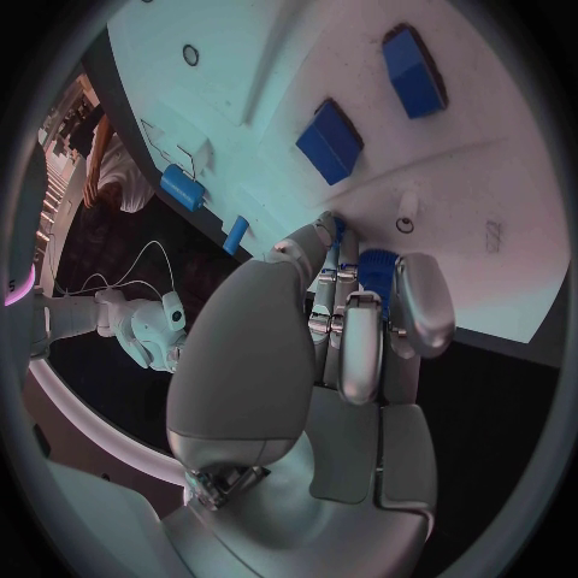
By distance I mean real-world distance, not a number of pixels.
(1) Any idea how far the point at (225, 164) is from the point at (340, 171)?
Solution: 12.6cm
(2) Guess how far the point at (225, 164) is from the lens.
Solution: 13.2cm
(3) I'm trying to figure out if the point at (292, 195) or the point at (237, 121) is closer to the camera. Which?
Solution: the point at (237, 121)
(4) Need the closer of the point at (322, 178) and the point at (218, 193) to the camera.
Solution: the point at (322, 178)
(5) Judging by depth only, is the point at (180, 189) nearer to the viewer than the point at (340, 171)? Return a boolean.
Solution: false
(6) Give an estimate of the distance between the point at (292, 195) and the point at (180, 189).
Solution: 16.5cm
(7) How far are the point at (322, 178) and the point at (237, 121) from each other?
Solution: 6.0cm
